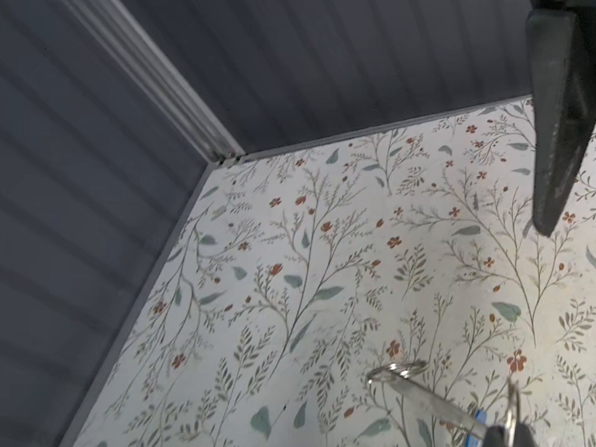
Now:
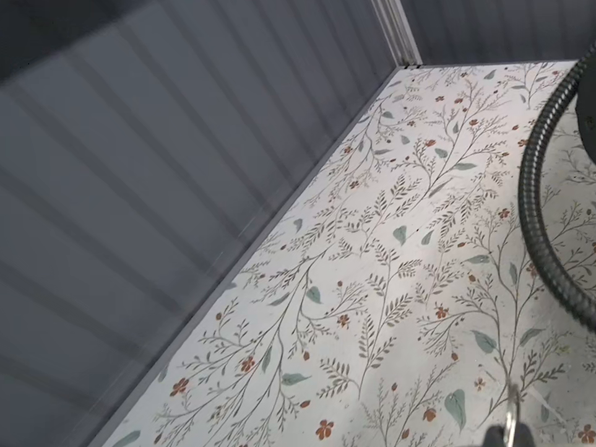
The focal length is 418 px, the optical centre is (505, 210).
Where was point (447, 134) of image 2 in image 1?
[296, 251]
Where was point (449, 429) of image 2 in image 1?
out of view
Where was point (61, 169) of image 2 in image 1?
out of view
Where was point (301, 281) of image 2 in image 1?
out of view
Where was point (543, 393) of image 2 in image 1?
out of view
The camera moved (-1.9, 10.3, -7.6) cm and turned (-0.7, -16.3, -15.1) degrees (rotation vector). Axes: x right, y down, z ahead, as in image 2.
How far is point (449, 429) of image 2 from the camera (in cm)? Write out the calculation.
In image 1: out of view, so can't triangulate
Estimated depth ≈ 35.7 cm
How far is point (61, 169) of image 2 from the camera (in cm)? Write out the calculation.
In image 1: out of view, so can't triangulate
Estimated depth ≈ 41.2 cm
